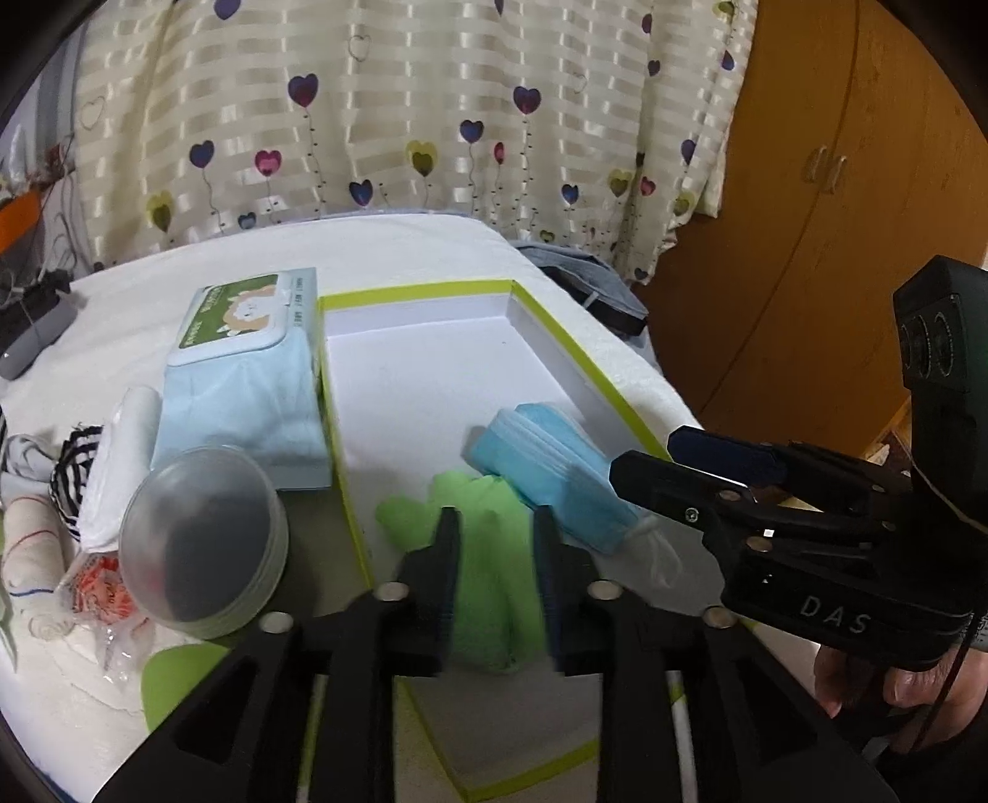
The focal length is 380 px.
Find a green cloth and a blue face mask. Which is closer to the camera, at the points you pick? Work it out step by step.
Green cloth: pixel (499, 628), depth ≈ 13.4 cm
Blue face mask: pixel (536, 447), depth ≈ 17.4 cm
Comparison: 13.4 < 17.4
Answer: green cloth
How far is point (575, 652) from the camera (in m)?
0.064
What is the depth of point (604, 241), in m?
0.857
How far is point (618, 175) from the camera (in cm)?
72.8
